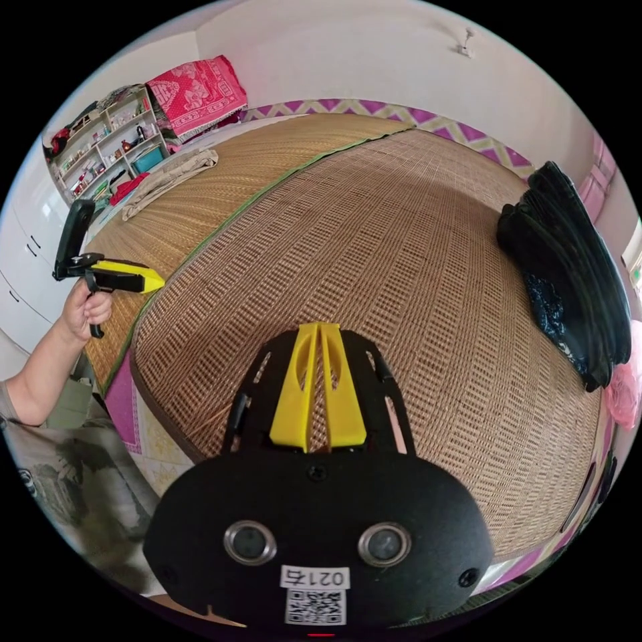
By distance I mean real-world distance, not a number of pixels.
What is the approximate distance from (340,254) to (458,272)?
17.8 centimetres

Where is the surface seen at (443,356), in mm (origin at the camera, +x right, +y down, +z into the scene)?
(136, 31, 193)

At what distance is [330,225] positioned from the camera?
10.82 inches

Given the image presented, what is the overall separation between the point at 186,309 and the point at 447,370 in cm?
34.5

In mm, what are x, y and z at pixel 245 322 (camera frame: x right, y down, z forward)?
(-98, -9, 224)

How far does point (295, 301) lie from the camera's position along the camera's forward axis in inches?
9.13

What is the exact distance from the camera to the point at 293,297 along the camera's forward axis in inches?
9.20

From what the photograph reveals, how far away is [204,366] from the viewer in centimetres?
20.2

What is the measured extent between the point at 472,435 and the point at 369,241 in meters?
0.291

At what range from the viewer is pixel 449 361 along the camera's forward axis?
19.1 centimetres

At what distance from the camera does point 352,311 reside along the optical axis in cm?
21.9

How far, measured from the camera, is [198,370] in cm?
20.1

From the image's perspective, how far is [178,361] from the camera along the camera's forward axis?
203mm

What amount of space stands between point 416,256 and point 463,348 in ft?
0.471

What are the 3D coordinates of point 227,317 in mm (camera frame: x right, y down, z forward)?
(-125, -15, 227)

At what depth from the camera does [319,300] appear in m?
0.230

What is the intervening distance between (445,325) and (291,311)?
0.612 feet

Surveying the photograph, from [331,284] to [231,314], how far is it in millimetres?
134
